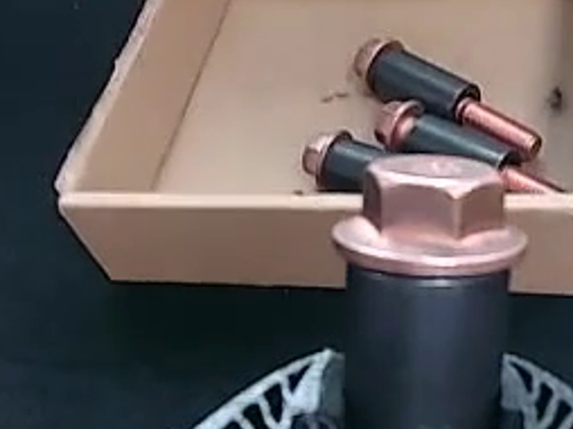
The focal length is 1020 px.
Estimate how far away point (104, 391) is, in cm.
31.3
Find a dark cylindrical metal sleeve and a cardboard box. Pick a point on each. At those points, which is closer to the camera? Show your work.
Dark cylindrical metal sleeve: at (425, 337), depth ≈ 11.4 cm
Cardboard box: at (251, 46), depth ≈ 40.2 cm
Depths: 11.4 < 40.2
Closer: dark cylindrical metal sleeve
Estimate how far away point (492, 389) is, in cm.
12.1
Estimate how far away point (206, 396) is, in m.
0.307
